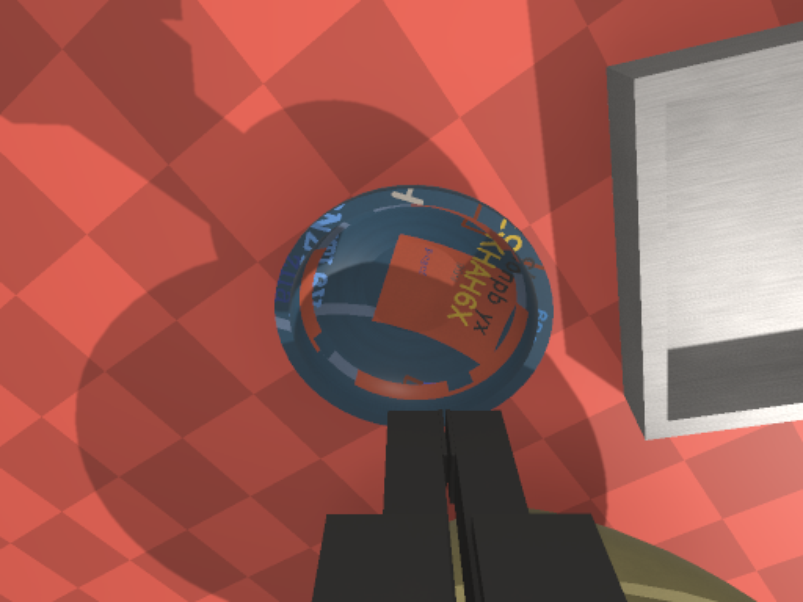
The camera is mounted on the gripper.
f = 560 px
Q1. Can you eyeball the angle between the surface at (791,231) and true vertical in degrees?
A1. 90°

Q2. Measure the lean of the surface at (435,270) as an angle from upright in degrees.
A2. 90°

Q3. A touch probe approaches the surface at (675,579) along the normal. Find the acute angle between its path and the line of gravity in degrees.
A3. 69°

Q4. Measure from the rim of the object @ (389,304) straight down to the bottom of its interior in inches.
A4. 0.9 inches

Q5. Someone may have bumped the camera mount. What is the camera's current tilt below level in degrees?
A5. 61°

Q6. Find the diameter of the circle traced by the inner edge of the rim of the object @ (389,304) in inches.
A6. 3.1 inches

